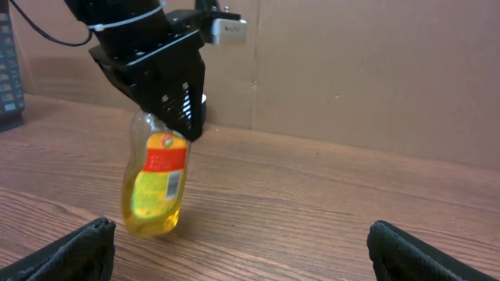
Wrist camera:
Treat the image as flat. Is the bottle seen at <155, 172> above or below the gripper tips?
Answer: The bottle seen at <155, 172> appears above the gripper tips in the image.
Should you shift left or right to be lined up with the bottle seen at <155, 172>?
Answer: Left, as far as I can tell.
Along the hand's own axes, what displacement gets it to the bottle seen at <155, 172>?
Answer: Move the gripper 9.1 centimetres left, 6.0 centimetres down and 13.8 centimetres forward.
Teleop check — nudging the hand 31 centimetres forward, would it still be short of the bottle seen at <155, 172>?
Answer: nope
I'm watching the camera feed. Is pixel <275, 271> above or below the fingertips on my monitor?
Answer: Pixel <275, 271> appears below the fingertips in the frame.
